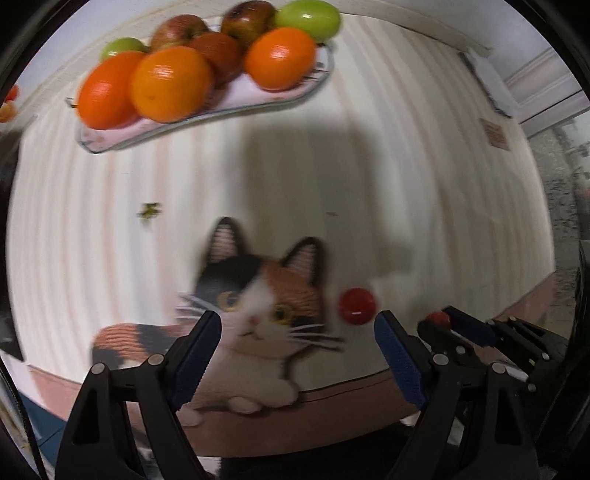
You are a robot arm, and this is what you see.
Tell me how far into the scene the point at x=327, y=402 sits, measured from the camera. About 6.8 inches from the camera.
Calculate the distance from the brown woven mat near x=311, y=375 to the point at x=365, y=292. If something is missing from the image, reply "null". null
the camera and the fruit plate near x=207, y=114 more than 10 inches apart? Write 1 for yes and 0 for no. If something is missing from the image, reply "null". 0
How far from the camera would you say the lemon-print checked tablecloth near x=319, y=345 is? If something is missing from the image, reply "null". null
